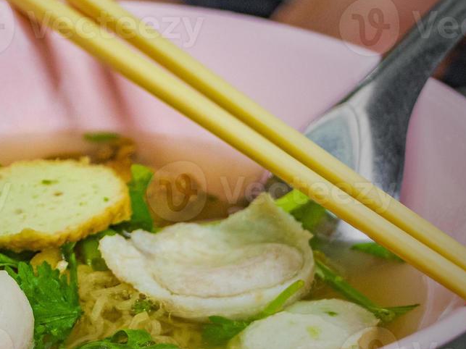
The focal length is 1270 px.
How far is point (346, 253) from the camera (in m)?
0.287
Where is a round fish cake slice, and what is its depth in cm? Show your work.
Location: (217, 263)
Edges: (111, 270), (313, 254)
Apparent size = sqrt((313 - 111)**2 + (270 - 254)**2) = 203 px
Physical size ~ 4.3 cm
Distance from the camera = focal length * physical size / apparent size = 1270 * 4.3 / 203 = 26.9 cm
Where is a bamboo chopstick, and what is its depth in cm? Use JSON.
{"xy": [218, 122], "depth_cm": 27.1}
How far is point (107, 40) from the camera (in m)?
0.302
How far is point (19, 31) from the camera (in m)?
0.335
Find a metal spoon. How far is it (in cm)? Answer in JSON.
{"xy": [406, 77], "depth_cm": 29.2}
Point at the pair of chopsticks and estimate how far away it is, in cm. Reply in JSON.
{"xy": [227, 112], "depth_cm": 28.3}
